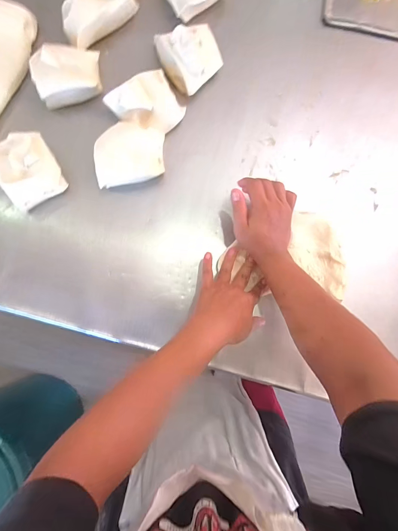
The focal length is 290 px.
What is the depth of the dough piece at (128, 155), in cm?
46.4
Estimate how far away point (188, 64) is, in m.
0.463
